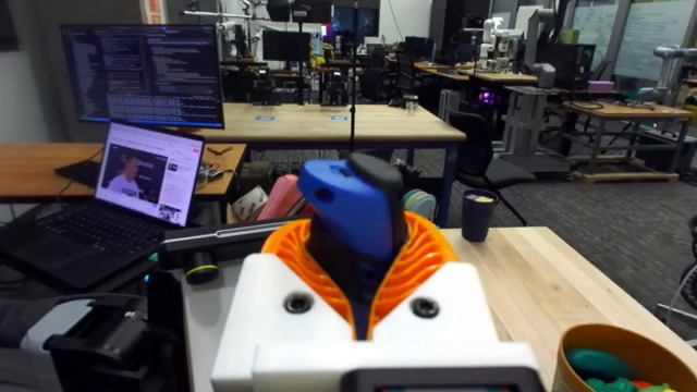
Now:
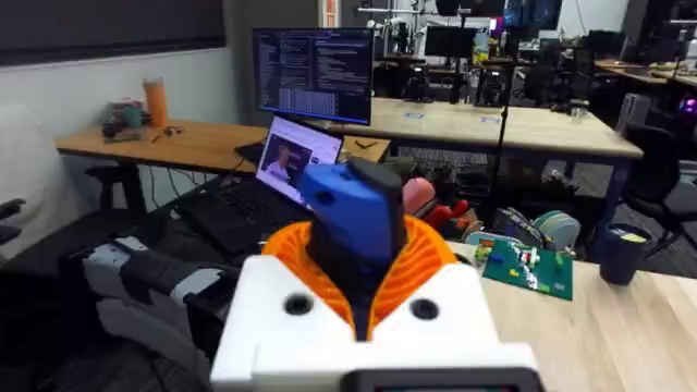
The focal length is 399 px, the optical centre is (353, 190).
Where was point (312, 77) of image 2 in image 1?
[148, 80]
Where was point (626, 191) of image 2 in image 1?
[457, 169]
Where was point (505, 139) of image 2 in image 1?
[356, 134]
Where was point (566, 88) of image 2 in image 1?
[394, 87]
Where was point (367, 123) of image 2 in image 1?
[221, 126]
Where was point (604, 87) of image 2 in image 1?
[424, 85]
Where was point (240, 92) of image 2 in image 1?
[48, 105]
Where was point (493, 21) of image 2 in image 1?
[324, 27]
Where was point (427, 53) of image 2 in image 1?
[265, 58]
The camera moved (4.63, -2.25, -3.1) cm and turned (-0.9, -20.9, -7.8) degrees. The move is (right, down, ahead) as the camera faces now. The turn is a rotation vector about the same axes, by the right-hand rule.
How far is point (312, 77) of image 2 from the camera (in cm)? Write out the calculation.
In image 1: (148, 80)
Lens distortion: small
Corrected for the turn = (148, 80) rotated by (0.9, 20.9, 7.8) degrees = (323, 70)
Parallax in x = 323 - 312 = 11 px
Pixels from centre = 323 - 353 = -30 px
Depth = (focal length × move right - pixels from centre × move ahead) / parallax = (399 × 4.63 - (-30) × (-3.1)) / 11 = (1847.37 - 93) / 11 = 1754.37 / 11 = 159.5 cm
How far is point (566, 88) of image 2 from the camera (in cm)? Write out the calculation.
In image 1: (394, 87)
Lens distortion: small
Corrected for the turn = (394, 87) rotated by (0.9, 20.9, 7.8) degrees = (571, 85)
Parallax in x = 571 - 566 = 5 px, too small to triangulate
Depth ≈ 508.7 cm
